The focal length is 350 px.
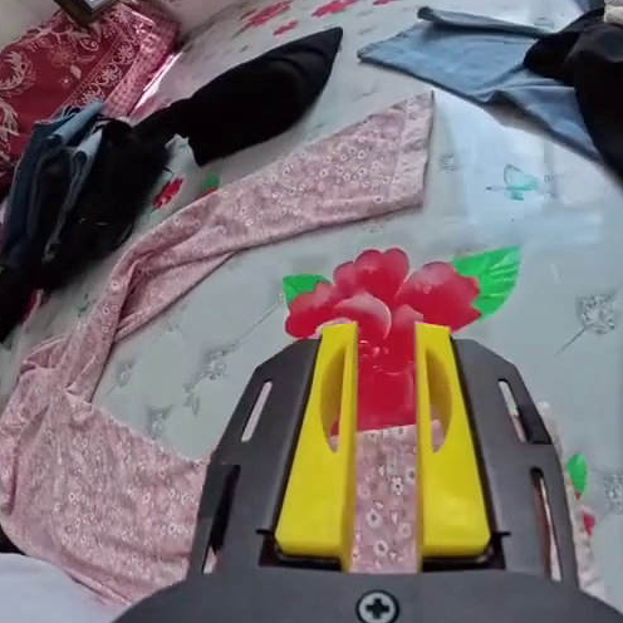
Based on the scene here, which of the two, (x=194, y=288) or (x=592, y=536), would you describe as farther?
(x=194, y=288)

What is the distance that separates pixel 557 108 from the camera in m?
0.281

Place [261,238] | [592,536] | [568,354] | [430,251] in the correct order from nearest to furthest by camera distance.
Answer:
[592,536], [568,354], [430,251], [261,238]

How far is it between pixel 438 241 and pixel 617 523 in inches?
10.32

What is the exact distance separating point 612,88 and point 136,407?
63.3cm

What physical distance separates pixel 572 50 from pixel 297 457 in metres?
0.453

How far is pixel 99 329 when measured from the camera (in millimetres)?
495

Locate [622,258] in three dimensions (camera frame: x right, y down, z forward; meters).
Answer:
(0.241, -0.048, 0.206)

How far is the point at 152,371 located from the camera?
41.5 cm

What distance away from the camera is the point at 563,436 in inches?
7.25

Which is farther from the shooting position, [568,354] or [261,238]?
[261,238]

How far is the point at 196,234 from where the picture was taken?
1.548ft

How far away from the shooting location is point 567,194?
0.252 m

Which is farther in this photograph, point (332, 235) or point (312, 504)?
point (332, 235)

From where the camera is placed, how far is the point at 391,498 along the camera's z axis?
20.9 centimetres

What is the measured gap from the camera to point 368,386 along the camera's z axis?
0.271 meters

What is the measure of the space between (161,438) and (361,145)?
0.411 m

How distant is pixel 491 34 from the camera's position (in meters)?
0.396

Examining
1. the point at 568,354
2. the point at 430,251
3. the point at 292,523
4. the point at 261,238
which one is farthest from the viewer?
the point at 261,238

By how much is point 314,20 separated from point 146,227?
65.0 cm

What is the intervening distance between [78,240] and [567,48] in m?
0.796

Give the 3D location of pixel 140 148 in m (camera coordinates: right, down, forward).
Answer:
(-0.310, -0.288, 0.562)

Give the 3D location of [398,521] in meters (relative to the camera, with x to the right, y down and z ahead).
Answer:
(0.054, 0.139, 0.202)
